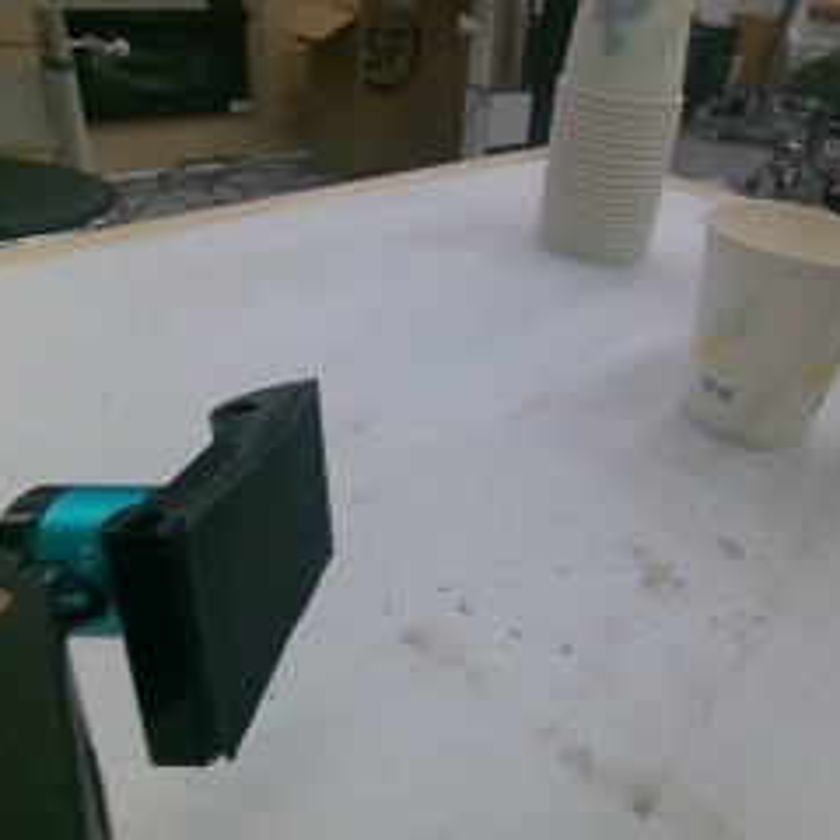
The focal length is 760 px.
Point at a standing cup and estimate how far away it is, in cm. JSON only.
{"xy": [785, 316], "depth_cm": 26.7}
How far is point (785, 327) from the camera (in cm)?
26.9
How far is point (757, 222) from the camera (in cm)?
30.6
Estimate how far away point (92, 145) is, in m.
2.27
